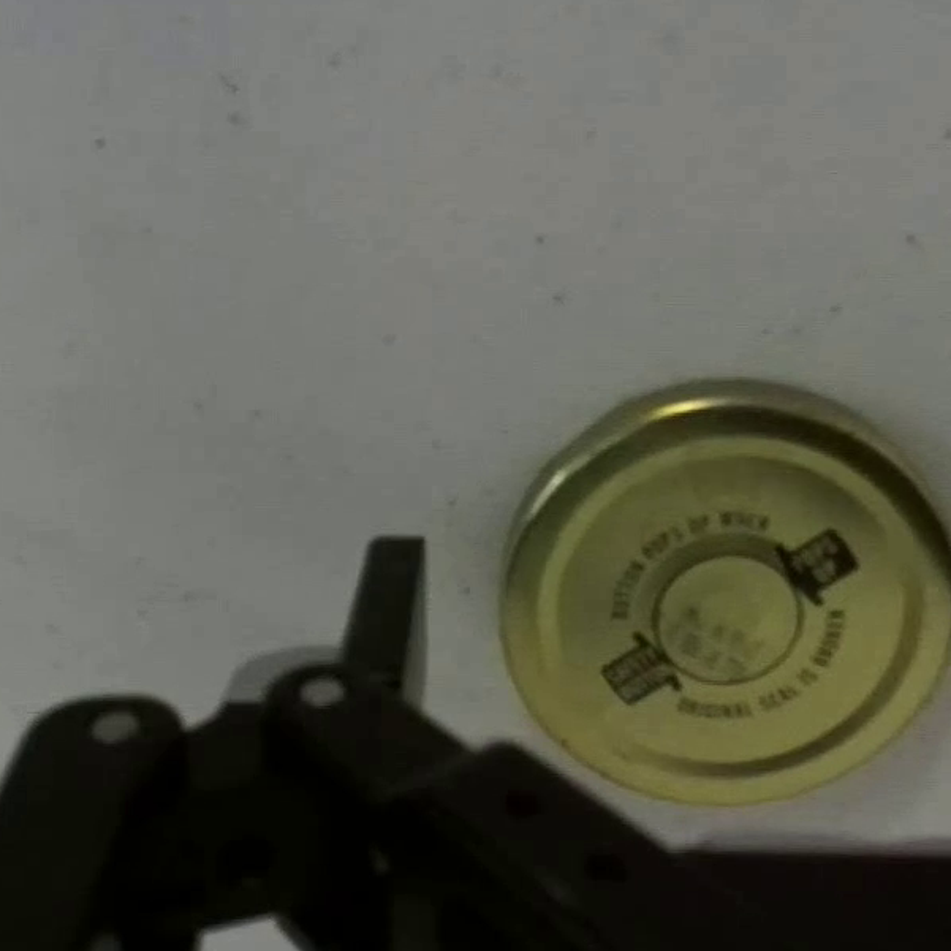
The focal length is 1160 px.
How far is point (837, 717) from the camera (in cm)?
16.5
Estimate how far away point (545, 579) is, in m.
0.158
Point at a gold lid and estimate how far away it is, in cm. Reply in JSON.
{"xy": [733, 556], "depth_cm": 15.7}
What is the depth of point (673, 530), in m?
0.156
